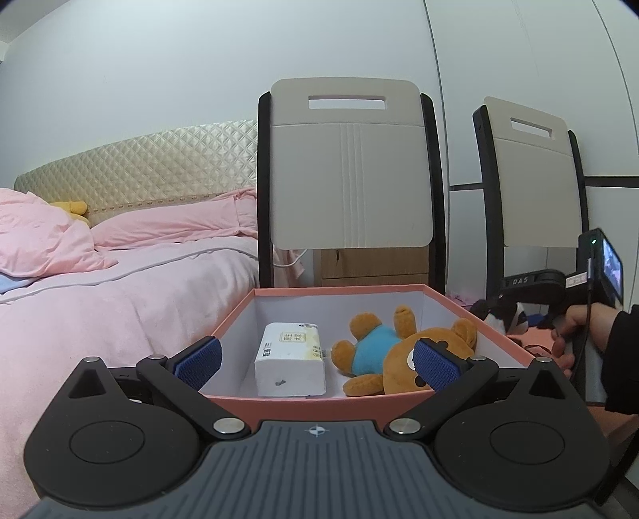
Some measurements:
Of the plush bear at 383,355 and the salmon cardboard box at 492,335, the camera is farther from the plush bear.
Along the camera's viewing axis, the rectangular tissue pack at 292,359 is 35.3 cm out.
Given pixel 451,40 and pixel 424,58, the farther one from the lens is pixel 424,58.
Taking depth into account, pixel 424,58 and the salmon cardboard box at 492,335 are 157.6 cm apart.
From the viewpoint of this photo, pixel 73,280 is 35.5 cm away.
